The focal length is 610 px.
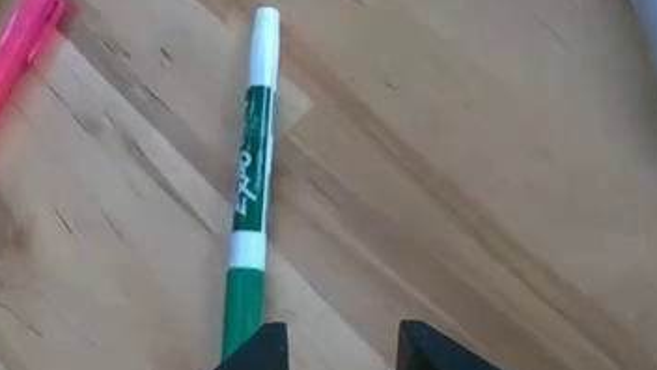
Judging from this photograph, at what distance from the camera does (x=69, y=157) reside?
214mm

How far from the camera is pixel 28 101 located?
0.735 ft

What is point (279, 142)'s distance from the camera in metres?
0.201

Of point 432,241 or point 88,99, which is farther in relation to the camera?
point 88,99

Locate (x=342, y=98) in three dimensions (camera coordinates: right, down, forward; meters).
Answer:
(0.004, -0.028, 0.202)

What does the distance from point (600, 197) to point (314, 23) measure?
107 millimetres

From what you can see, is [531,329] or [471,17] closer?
[531,329]

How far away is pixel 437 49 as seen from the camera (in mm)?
202

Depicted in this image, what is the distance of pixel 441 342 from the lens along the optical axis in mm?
94

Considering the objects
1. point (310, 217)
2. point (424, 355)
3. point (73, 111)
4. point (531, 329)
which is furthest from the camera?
point (73, 111)

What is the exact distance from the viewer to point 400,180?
190 mm

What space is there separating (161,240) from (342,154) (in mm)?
66

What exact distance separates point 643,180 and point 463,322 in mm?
65

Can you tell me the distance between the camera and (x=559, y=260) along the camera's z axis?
17.5cm

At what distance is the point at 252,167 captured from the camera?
0.190m

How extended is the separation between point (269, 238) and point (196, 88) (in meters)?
0.061

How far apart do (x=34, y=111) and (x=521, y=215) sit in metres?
0.175

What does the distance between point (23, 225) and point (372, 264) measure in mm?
125

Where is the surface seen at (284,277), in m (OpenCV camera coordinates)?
(-0.014, 0.029, 0.187)

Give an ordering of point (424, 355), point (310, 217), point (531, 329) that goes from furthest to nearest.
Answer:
point (310, 217) > point (531, 329) > point (424, 355)

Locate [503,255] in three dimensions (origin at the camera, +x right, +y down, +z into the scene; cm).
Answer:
(5.0, 2.1, 17.8)

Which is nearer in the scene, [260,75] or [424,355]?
[424,355]

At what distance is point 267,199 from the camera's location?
0.619 ft
